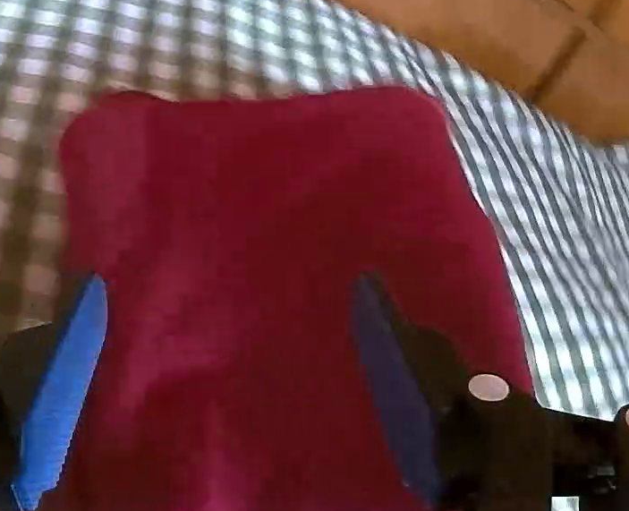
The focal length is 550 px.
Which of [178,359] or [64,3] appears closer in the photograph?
[178,359]

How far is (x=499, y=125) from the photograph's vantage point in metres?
0.543

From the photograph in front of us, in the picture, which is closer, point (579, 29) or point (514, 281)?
point (514, 281)

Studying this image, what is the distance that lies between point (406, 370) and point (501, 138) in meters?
0.488

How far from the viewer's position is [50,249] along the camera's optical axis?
0.226 m

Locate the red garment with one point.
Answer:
(267, 317)

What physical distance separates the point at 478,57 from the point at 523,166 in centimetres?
17.5

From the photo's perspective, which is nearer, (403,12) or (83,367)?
(83,367)

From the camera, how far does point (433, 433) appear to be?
0.080m

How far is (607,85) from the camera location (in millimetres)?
686

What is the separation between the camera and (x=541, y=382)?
34.1 cm

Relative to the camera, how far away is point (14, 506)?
0.065 meters

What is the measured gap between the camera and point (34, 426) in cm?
7.4

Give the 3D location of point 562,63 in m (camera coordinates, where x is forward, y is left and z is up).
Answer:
(0.641, -0.338, 0.234)

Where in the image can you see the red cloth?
(276,264)

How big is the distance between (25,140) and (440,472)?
257 mm

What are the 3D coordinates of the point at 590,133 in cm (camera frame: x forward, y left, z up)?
(76.3, -43.8, 16.6)

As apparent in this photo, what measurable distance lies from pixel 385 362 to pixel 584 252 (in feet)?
1.527

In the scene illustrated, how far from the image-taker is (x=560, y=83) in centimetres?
66.9
